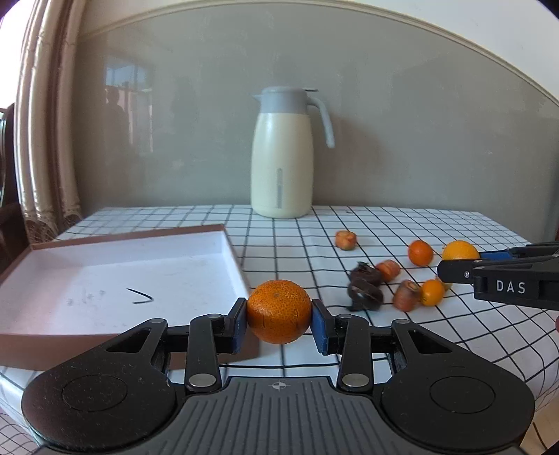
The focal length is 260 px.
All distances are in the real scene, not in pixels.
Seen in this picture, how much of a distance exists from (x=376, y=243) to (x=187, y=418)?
0.45m

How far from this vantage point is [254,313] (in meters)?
0.14

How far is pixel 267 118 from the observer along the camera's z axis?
48.1 centimetres

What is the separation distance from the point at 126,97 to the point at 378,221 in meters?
0.72

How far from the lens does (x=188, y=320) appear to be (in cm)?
24.7

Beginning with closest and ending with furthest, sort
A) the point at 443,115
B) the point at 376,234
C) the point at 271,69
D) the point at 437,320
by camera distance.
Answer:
the point at 437,320 → the point at 376,234 → the point at 271,69 → the point at 443,115

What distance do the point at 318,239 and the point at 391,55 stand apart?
0.55 metres

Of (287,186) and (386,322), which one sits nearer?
(386,322)

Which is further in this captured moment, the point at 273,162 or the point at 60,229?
the point at 60,229

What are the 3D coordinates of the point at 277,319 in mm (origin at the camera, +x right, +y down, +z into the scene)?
(-1, 39, 130)

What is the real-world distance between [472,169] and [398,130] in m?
0.30

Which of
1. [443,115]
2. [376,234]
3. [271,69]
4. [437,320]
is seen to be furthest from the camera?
[443,115]

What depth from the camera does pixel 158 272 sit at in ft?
1.06

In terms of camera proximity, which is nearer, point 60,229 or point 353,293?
point 353,293

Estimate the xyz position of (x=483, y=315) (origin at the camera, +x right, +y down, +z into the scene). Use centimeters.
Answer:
(25.6, 9.1, 24.4)

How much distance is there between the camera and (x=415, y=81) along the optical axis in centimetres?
54.3

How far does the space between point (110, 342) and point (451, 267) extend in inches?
8.41

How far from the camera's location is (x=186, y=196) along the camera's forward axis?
645 mm

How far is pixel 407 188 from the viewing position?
0.66 m

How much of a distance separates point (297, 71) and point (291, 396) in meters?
0.66

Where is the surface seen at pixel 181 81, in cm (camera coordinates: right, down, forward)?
(-24.8, -40.5, 53.2)

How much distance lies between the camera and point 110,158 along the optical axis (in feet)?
1.93

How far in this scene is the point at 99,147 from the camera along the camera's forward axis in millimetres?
573
